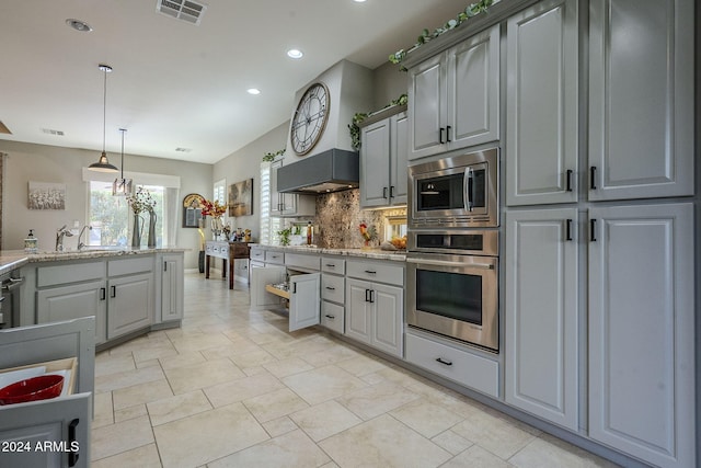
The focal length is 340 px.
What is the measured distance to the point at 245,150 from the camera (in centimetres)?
719

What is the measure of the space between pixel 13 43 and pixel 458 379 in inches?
196

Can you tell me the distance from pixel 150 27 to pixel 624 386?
14.0 feet

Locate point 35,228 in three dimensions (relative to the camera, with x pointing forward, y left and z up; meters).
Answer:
(6.95, 6.44, 0.11)

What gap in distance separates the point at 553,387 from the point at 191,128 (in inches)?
250

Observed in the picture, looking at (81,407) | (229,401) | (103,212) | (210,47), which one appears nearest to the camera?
(81,407)

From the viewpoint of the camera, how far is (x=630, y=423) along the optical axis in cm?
151

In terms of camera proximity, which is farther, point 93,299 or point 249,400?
point 93,299

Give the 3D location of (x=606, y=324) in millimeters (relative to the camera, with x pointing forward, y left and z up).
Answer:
(1584, -1191, -423)

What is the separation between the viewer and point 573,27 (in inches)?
67.1

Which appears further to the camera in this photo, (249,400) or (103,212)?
(103,212)

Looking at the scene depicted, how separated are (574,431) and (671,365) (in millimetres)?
561

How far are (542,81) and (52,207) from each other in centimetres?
890

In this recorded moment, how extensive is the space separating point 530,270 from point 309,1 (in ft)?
8.46

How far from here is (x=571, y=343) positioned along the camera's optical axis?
170 centimetres

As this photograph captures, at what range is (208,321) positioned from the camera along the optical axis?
13.3 feet

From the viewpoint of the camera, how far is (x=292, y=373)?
259 centimetres

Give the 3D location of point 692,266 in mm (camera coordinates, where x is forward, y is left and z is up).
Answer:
(1366, -1375, -132)

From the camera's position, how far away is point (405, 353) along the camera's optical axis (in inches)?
102

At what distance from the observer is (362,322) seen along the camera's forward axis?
117 inches

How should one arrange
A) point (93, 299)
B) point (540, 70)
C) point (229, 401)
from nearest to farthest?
point (540, 70) → point (229, 401) → point (93, 299)

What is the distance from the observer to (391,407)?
6.90 feet

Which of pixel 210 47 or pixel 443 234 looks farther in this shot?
pixel 210 47
